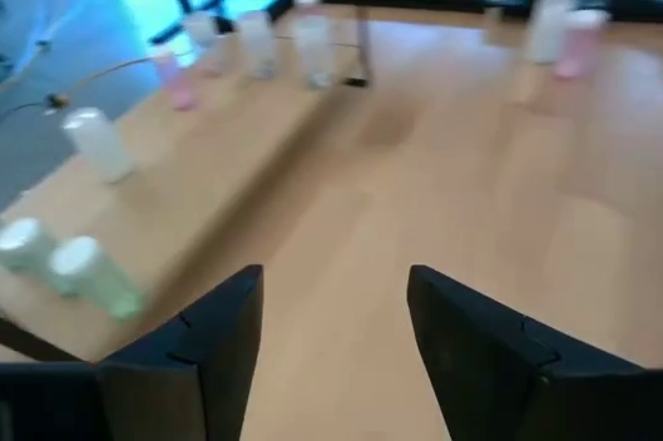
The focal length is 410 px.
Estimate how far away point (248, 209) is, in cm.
37.8
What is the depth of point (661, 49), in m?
0.427
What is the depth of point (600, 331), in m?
0.255
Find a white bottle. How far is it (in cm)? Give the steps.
Pixel: (89, 129)
Endpoints: (82, 156), (115, 131)
Apparent size = sqrt((115 - 82)**2 + (156 - 131)**2) = 41 px
True size ~ 3.6 cm
Distance from the camera = focal length * true size / apparent size = 410 * 3.6 / 41 = 36.0 cm
